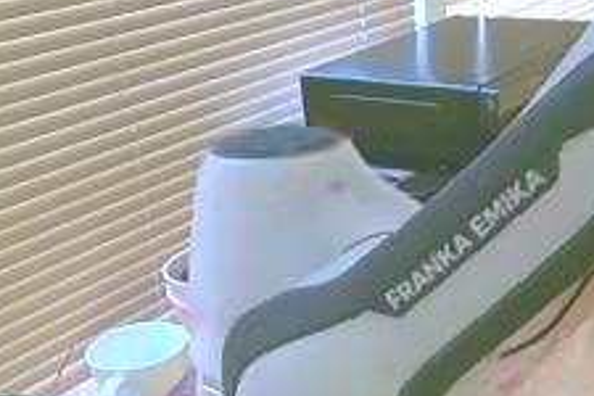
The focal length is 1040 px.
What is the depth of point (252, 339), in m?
0.451
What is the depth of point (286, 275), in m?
0.532
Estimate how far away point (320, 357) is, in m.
0.433
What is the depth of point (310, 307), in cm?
43.6
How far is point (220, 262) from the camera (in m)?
0.533
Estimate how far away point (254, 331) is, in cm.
45.1
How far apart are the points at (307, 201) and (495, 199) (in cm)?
15.2
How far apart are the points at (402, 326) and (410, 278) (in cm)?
2.1
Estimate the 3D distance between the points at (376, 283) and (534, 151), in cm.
8.4
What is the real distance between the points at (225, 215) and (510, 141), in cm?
18.7
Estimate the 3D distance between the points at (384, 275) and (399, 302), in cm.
1.2
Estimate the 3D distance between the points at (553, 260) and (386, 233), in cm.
14.6
